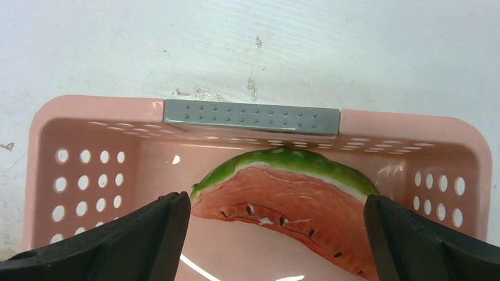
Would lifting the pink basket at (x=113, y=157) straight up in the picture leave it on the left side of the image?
yes
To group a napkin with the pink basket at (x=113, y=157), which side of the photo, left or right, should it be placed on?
left
